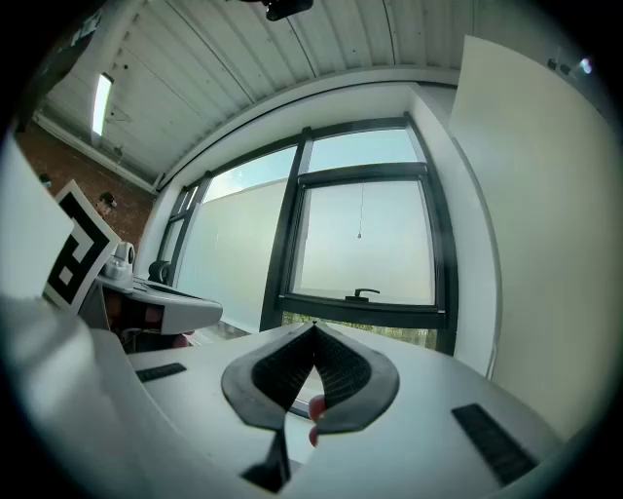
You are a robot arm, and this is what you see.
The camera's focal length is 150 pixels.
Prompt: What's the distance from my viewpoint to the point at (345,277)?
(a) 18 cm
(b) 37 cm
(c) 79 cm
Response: (c)

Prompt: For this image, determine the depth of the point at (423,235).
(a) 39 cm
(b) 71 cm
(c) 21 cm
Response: (b)

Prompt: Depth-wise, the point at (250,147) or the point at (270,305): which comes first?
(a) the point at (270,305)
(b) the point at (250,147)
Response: (a)

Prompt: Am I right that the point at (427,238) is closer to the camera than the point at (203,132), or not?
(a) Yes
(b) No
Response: (a)

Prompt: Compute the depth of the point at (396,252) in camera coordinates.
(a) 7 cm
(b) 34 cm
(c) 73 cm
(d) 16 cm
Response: (c)

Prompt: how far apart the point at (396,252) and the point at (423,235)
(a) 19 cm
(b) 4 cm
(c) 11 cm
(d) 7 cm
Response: (a)

